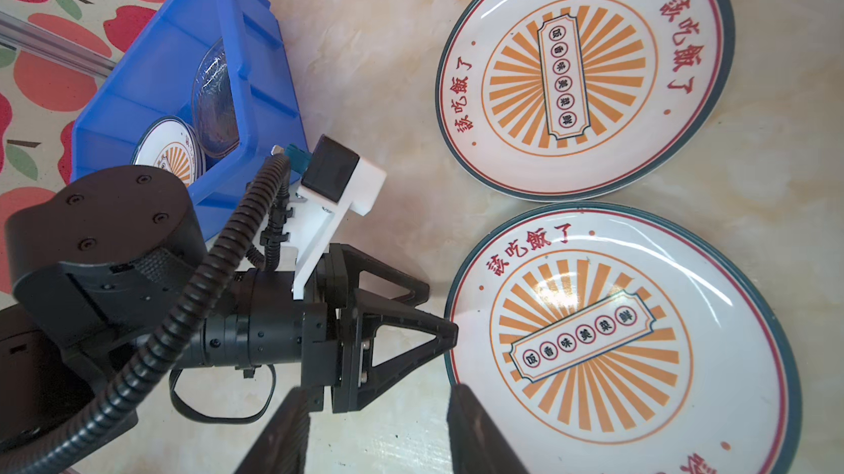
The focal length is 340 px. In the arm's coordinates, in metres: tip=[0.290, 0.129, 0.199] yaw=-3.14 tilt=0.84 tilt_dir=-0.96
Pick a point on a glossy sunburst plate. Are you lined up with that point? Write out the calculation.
Glossy sunburst plate: at (585, 64)
Spot straight below the gripper: (508, 328)
Error right in the picture ≈ 0.065 m
Error up in the picture ≈ 0.174 m
Picture right, in the arm's axes = (cos(yaw), sin(yaw)) = (cos(-3.14), sin(-3.14)) = (-1.000, -0.002)
Picture up, in the arm's axes = (-sin(yaw), cos(yaw)) = (0.002, -1.000)
Move = error right * picture right + error up * picture up = 0.065 * (-1.000, -0.002) + 0.174 * (0.002, -1.000) = (-0.065, -0.174) m
New position = tip + move = (0.290, 0.129) + (-0.065, -0.174) = (0.225, -0.045) m
Length of the move = sqrt((-0.065)^2 + (-0.174)^2) = 0.186 m
Lined up (within 0.02 m)? 0.186 >= 0.02, so no
